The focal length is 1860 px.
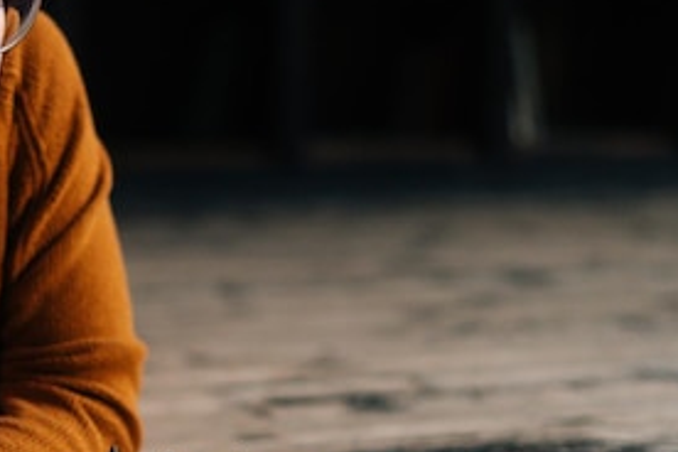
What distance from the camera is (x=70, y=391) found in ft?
5.52

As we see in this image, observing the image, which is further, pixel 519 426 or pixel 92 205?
pixel 519 426

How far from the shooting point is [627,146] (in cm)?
519

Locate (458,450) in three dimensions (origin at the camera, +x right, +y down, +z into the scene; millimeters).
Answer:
(133, 252, 2095)

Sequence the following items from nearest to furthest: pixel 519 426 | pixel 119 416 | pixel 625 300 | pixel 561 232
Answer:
pixel 119 416 → pixel 519 426 → pixel 625 300 → pixel 561 232

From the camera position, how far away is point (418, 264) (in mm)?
3728

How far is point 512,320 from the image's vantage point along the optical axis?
3.06 metres

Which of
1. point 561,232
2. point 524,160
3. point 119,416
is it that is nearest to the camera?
point 119,416

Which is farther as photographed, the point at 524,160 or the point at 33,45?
the point at 524,160

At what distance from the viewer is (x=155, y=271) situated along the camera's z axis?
3.52 meters

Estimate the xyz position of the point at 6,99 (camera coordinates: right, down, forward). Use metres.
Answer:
(-0.31, -0.12, 1.72)

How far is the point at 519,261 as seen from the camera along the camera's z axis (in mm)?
3780

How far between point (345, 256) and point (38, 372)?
2.14 metres

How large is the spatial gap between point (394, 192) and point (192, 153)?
594 mm

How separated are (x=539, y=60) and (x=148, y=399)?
10.7ft

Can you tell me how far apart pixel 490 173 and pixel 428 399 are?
9.09 ft

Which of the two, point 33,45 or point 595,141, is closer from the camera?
point 33,45

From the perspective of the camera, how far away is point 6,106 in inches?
67.7

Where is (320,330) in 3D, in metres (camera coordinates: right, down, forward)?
(-0.03, 0.17, 2.95)

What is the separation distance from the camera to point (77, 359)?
5.57 feet

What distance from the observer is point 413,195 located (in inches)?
197

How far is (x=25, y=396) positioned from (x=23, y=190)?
0.19 m

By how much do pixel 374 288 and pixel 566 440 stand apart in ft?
4.15
